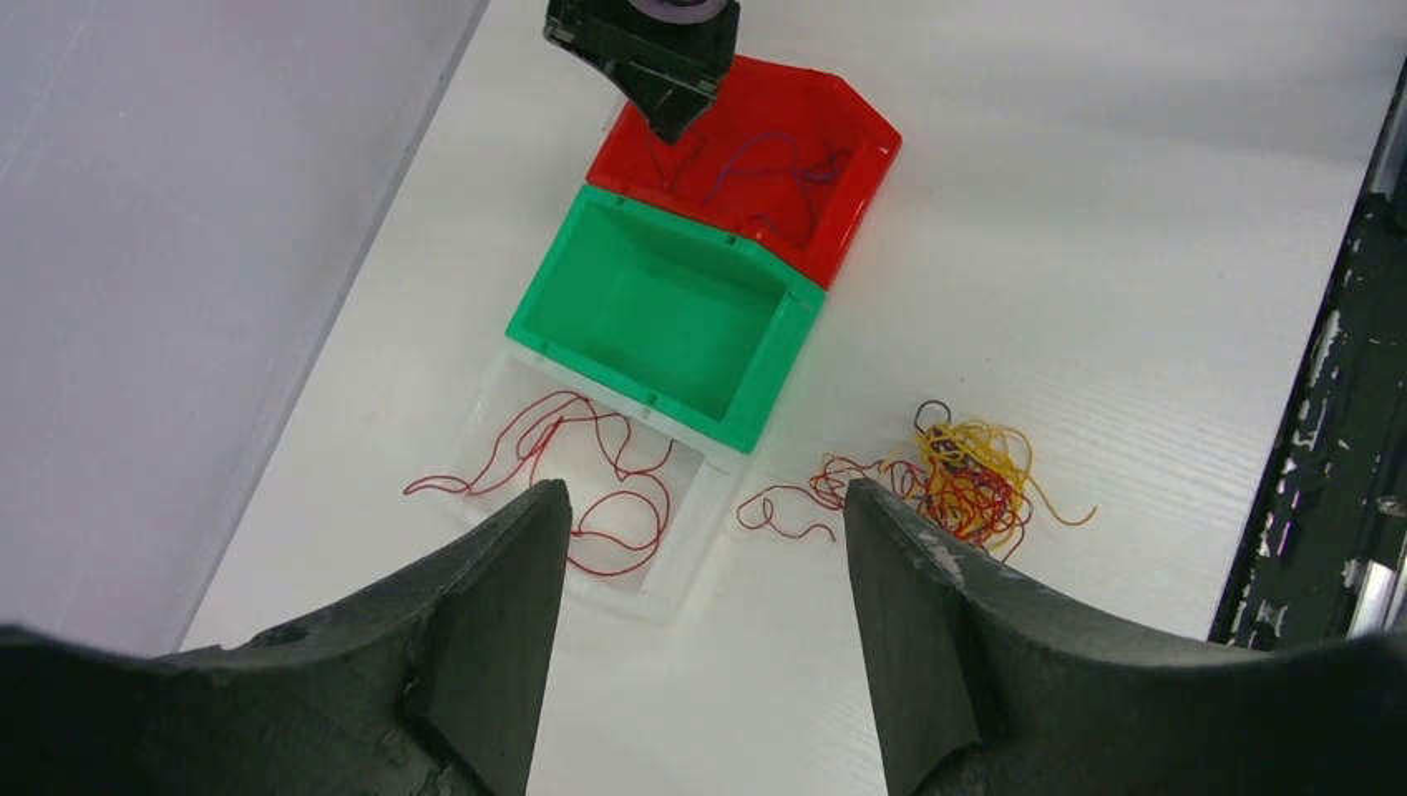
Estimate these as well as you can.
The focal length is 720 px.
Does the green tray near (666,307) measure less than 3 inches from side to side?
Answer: Nope
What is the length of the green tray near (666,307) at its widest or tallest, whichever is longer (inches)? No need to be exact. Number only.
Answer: 7
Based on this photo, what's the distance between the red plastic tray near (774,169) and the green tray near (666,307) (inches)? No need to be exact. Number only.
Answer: 5
